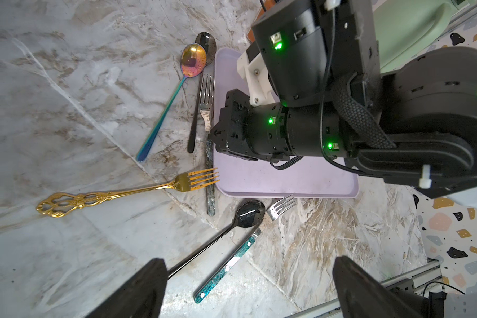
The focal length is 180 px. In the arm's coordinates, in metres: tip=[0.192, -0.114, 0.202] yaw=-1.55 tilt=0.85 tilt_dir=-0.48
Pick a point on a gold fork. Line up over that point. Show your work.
Gold fork: at (53, 207)
Spot straight below the gripper: (186, 233)
Gap right in the picture ≈ -0.146 m
Gap up in the picture ≈ 0.033 m
Picture right, in the arm's axes = (cos(yaw), sin(yaw)) = (cos(-1.55), sin(-1.55)) = (0.021, -1.000)
Picture up, in the arm's axes = (-sin(yaw), cos(yaw)) = (1.000, 0.021)
Move = gap right × picture right + gap up × picture up = -0.146 × (0.021, -1.000) + 0.033 × (1.000, 0.021) = (0.030, 0.147) m
Goal = tip + move = (0.192, -0.114) + (0.030, 0.147) = (0.222, 0.033) m
Length of the move = √(0.030² + 0.147²) = 0.150 m
Already lined up (within 0.02 m)? 0.150 ≥ 0.02, so no
